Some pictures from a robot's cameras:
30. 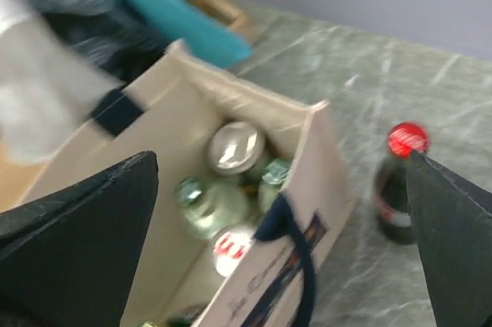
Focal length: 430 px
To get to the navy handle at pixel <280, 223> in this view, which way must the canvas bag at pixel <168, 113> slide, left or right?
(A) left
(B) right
B
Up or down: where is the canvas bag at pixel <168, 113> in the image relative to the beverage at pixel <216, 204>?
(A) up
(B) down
A
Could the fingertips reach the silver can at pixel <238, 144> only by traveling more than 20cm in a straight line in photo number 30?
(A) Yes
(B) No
A
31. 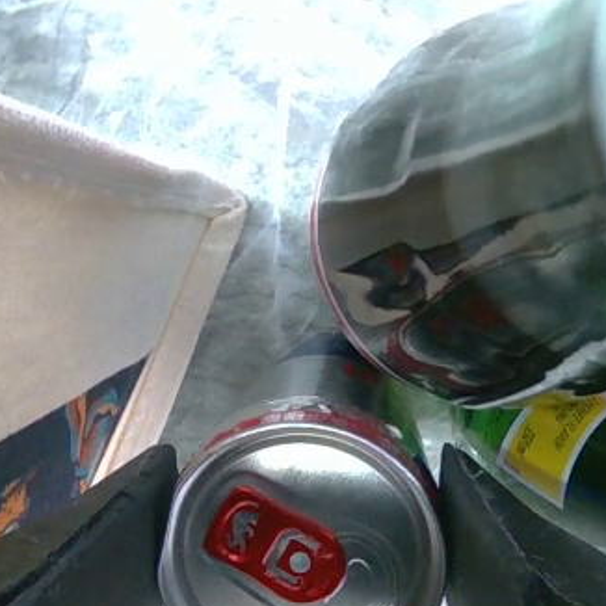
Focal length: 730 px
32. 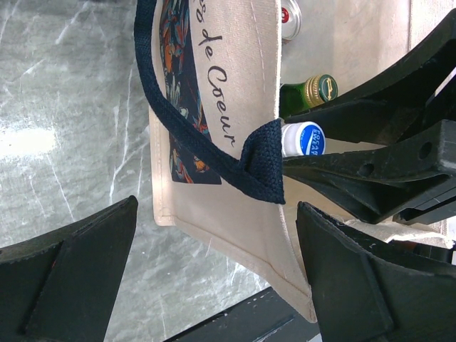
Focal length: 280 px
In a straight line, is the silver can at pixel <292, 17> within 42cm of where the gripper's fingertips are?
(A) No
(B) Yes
B
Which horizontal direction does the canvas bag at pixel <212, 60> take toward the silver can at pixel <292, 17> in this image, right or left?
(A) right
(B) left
A
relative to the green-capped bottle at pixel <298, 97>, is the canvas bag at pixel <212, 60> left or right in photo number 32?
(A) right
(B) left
B
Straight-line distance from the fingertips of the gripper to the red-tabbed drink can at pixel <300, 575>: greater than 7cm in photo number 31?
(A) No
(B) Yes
A
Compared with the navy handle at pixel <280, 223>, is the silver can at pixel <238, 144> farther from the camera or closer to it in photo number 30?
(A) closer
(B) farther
B
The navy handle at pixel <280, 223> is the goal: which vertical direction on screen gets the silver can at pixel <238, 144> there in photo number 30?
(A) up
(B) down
B
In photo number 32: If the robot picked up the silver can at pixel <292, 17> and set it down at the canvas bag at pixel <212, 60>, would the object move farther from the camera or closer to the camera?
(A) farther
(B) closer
B
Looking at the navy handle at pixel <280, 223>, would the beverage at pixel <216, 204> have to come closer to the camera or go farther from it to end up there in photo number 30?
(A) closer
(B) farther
A
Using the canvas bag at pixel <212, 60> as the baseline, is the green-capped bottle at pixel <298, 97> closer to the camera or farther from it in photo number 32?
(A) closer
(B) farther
B
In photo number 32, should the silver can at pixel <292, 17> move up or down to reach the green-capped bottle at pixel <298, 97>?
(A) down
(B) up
A
